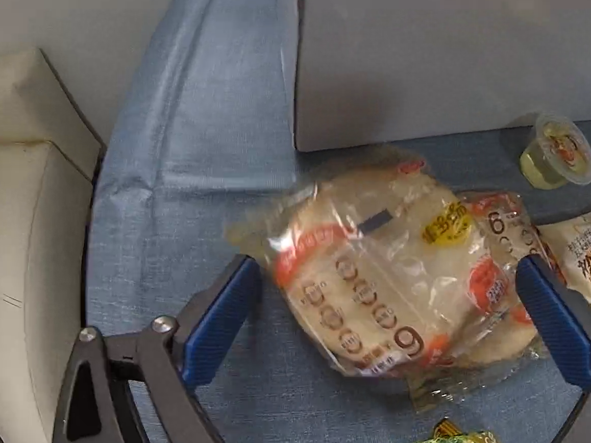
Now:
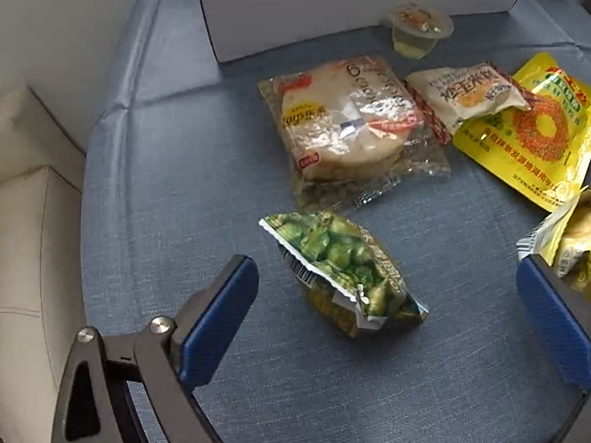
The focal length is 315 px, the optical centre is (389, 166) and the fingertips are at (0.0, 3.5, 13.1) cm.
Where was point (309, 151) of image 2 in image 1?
[438, 338]
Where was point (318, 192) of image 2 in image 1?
[436, 382]
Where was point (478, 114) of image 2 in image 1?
out of view
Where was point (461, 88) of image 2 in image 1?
out of view
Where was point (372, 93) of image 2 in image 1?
[516, 263]
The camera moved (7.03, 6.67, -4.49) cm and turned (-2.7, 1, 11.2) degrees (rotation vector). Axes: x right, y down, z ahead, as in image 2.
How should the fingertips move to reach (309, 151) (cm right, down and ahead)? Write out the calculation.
Same point in image 1: (438, 338)
Lens distortion: too large to triangulate
Depth by eye ~ 15.1 cm
Right of the camera = (x - centre x) * depth / focal length = (309 - 389) * 15.1 / 315 = -3.8 cm
Down from the camera = (y - centre y) * depth / focal length = (151 - 166) * 15.1 / 315 = -0.7 cm
Offset = (right, down, depth) - fingertips = (-3.8, -0.7, 15.1) - (0.0, 3.5, 13.1) = (-3.8, -4.2, 2.0) cm
Between the fingers? no
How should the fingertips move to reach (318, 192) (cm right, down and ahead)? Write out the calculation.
Same point in image 1: (436, 382)
Lens distortion: too large to triangulate
Depth by eye ~ 15.6 cm
Right of the camera = (x - centre x) * depth / focal length = (318 - 389) * 15.6 / 315 = -3.5 cm
Down from the camera = (y - centre y) * depth / focal length = (192 - 166) * 15.6 / 315 = 1.3 cm
Offset = (right, down, depth) - fingertips = (-3.5, 1.3, 15.6) - (0.0, 3.5, 13.1) = (-3.5, -2.2, 2.5) cm
Between the fingers? no
